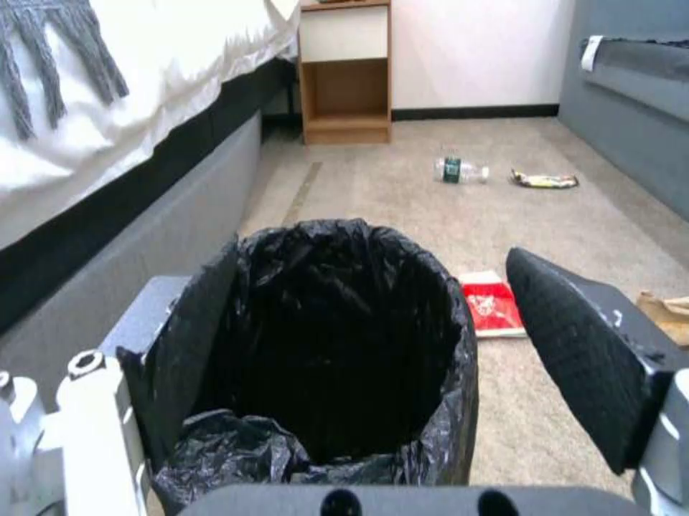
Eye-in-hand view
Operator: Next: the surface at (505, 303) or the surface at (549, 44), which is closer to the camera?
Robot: the surface at (505, 303)
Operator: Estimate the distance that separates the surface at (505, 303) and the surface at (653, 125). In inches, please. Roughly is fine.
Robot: approx. 31 inches
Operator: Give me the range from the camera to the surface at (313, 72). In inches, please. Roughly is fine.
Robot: approx. 65 inches
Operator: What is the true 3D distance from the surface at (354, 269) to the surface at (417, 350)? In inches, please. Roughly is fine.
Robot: approx. 4 inches
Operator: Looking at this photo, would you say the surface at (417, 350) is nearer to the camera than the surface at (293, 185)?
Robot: yes
